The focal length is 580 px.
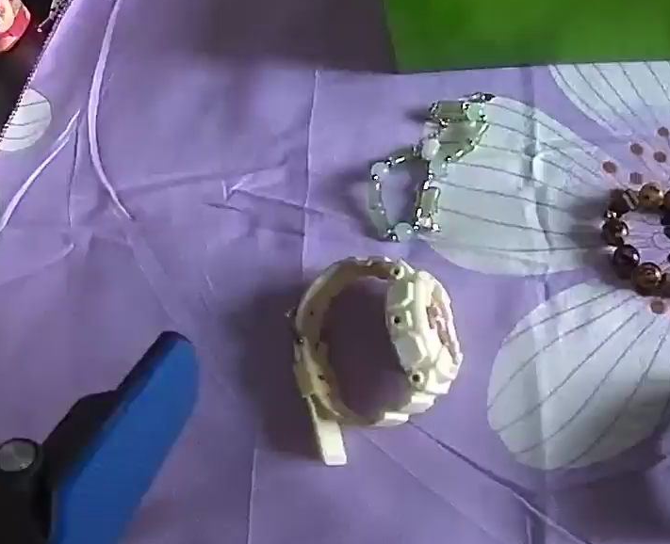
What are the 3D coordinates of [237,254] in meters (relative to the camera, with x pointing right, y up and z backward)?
(-0.044, 0.007, -0.260)

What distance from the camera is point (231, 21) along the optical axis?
0.323 m

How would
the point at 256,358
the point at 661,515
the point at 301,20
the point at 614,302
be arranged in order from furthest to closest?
the point at 301,20, the point at 256,358, the point at 614,302, the point at 661,515

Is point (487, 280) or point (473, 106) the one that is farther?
point (473, 106)

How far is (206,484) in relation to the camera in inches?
8.87

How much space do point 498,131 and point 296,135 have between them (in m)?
0.098

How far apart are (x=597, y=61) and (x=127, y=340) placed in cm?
26.6

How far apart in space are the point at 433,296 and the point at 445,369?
0.027 metres

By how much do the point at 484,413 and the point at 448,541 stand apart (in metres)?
0.052

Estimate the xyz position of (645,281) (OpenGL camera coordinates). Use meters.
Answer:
(0.122, -0.007, -0.207)

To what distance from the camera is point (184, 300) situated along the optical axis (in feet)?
0.847

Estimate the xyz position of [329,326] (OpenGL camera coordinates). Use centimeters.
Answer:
(-0.3, -2.2, -23.8)

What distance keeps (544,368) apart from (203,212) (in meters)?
0.169

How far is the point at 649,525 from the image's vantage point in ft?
0.585

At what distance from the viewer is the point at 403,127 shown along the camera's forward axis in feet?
0.870

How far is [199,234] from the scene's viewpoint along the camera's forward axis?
10.60 inches

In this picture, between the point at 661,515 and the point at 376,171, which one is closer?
the point at 661,515

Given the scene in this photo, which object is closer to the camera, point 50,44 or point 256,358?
point 256,358

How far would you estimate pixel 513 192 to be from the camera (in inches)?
9.49

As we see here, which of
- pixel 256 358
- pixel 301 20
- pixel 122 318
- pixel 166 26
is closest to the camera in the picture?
pixel 256 358

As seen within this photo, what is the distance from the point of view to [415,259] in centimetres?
24.1

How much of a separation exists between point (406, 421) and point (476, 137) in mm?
128

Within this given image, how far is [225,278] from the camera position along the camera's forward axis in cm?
25.8
